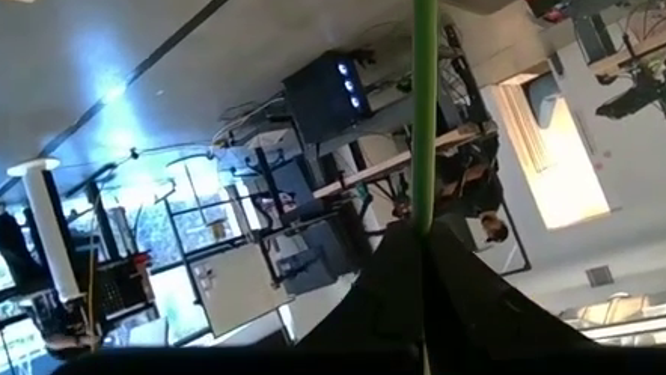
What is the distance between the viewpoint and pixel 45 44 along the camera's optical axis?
6.752 ft

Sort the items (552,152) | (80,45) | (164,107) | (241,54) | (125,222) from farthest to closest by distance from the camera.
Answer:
(125,222)
(552,152)
(164,107)
(241,54)
(80,45)

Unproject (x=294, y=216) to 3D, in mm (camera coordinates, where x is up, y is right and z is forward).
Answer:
(-222, -294, 3915)

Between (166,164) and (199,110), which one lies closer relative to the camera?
(199,110)

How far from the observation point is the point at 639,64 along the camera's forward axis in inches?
89.28

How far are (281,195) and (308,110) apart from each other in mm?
1217

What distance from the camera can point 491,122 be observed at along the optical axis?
3377 mm

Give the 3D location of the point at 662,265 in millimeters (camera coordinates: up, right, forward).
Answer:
(-529, 2208, 3119)

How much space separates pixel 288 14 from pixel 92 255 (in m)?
2.284

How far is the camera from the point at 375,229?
3.873 meters

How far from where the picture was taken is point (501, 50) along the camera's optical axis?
3766mm

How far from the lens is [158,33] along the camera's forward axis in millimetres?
2249

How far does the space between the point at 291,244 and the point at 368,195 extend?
72.0cm

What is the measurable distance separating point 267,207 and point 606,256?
275.6 centimetres

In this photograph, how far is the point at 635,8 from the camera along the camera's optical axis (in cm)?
228.3

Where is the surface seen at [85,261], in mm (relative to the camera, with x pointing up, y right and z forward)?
(-500, -1682, 3492)

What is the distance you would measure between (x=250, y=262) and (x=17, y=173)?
1.817 metres

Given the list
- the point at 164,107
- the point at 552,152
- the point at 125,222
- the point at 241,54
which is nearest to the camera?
the point at 241,54

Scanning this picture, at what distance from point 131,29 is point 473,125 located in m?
2.112

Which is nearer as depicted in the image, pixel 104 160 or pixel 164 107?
pixel 164 107

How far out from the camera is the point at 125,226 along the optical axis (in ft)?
13.644

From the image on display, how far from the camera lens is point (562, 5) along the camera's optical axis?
92.88 inches

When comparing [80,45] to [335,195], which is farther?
[335,195]
